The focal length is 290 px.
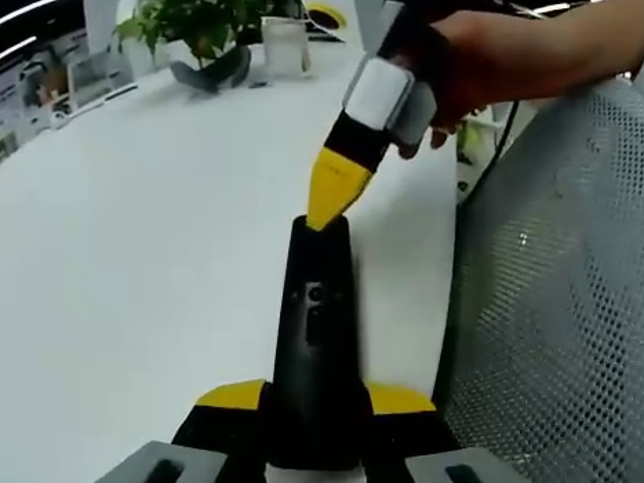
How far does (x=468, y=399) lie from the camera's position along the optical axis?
116 mm

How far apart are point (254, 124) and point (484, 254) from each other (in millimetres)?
320

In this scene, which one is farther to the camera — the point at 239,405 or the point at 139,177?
the point at 139,177

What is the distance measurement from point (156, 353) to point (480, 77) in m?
0.245

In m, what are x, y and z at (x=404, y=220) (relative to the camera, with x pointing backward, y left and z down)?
(-0.215, -0.063, -0.016)

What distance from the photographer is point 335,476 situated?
0.097m

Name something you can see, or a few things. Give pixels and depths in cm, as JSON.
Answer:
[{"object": "potted green plant", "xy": [200, 14], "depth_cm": 42.6}, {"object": "white container", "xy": [283, 44], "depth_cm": 48.9}, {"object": "black remote control", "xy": [313, 322], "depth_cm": 12.6}, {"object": "white table", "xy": [137, 227], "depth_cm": 21.5}]

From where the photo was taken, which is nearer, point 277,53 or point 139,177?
point 139,177

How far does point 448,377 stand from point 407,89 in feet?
0.464

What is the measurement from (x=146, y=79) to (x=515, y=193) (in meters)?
1.139

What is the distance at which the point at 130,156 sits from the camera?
31.7 cm

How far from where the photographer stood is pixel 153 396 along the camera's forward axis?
0.390 ft

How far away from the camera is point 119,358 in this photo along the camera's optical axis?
0.432 feet

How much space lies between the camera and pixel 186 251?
0.640 ft

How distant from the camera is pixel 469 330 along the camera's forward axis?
14.7cm

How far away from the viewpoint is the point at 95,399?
11.0 cm

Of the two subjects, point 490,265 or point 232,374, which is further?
point 490,265

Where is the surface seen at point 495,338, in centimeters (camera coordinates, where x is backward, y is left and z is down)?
(-12.7, -9.1, 5.1)
